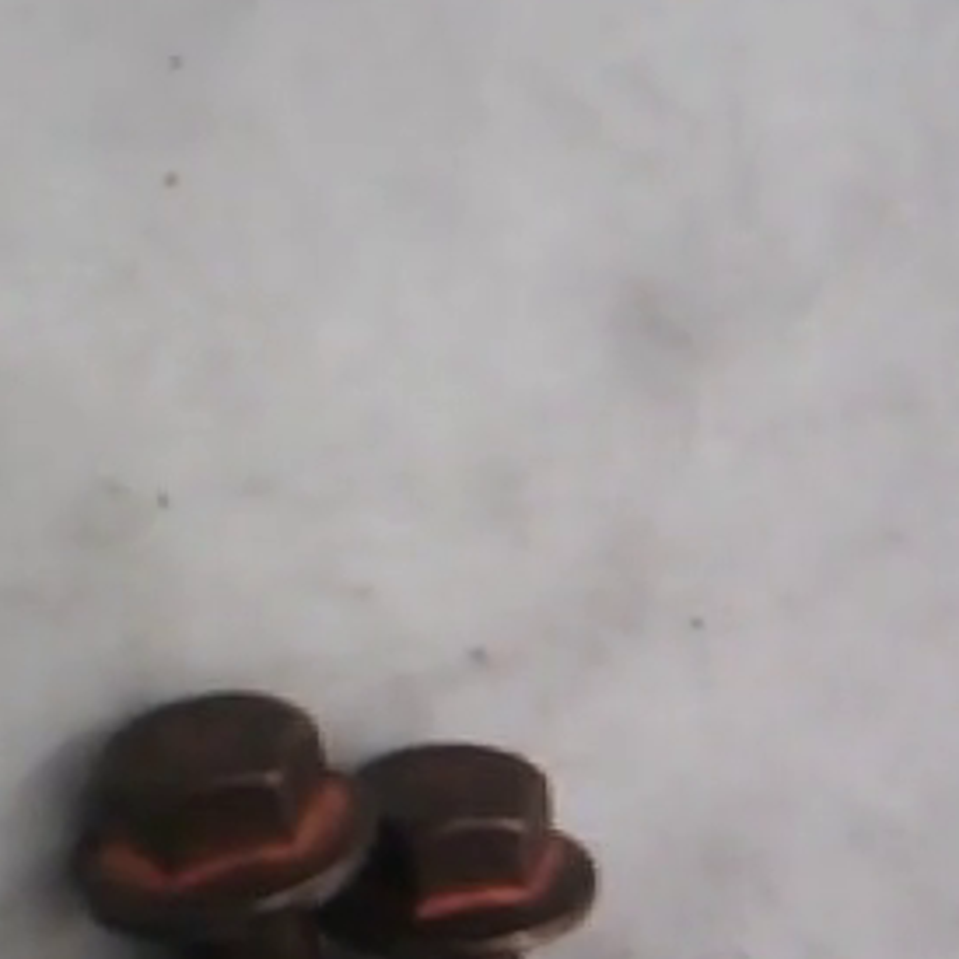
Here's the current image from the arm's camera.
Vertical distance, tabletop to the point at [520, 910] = 1.6 cm
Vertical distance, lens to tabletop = 10.8 cm
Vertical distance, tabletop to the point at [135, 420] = 0.0 cm
